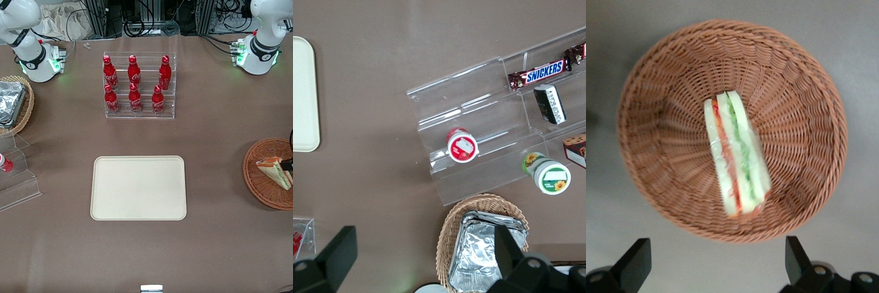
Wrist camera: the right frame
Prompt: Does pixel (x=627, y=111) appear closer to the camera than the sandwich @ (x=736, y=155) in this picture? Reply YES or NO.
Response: NO

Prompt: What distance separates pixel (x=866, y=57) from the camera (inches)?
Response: 11.2 inches

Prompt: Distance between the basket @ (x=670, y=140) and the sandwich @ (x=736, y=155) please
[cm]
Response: 13.3 centimetres

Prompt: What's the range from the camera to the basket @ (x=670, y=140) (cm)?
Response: 35.4 centimetres

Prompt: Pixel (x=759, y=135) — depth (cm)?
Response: 32.1 centimetres

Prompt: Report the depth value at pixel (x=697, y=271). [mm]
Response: 452 millimetres

